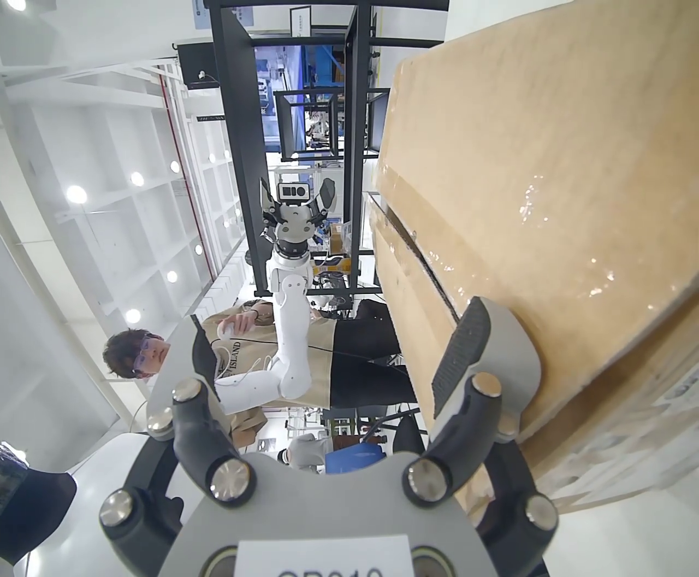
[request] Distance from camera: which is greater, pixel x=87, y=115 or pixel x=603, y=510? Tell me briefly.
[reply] pixel x=87, y=115
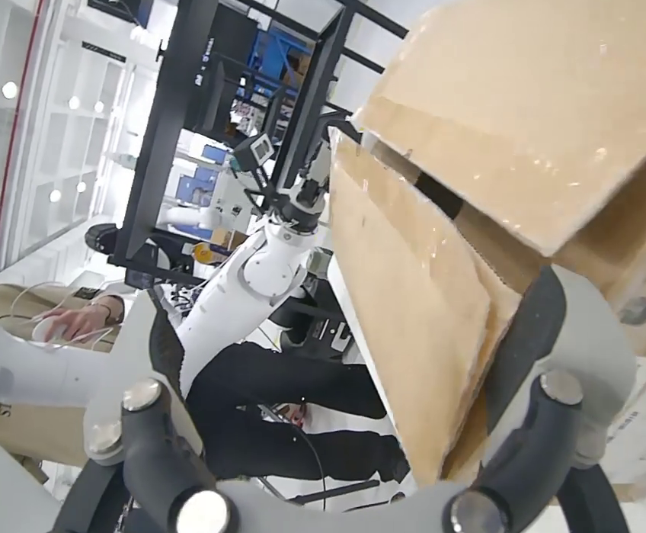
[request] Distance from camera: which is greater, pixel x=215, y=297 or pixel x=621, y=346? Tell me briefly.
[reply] pixel x=215, y=297
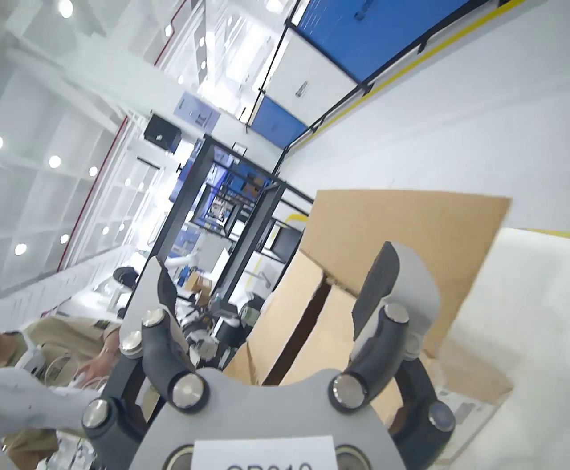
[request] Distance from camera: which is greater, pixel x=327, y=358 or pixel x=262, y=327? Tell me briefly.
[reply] pixel x=262, y=327
